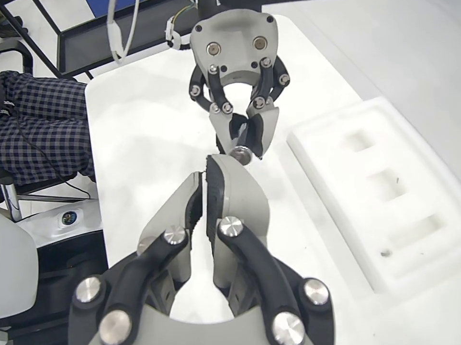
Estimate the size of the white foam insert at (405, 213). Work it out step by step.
True size ≈ 32.9 cm
Opposite edges: (344, 108), (443, 278)
Size in the image = √((443 − 344)² + (278 − 108)²) = 197 px
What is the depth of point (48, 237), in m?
0.710
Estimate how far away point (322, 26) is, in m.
1.469
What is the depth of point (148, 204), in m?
0.447
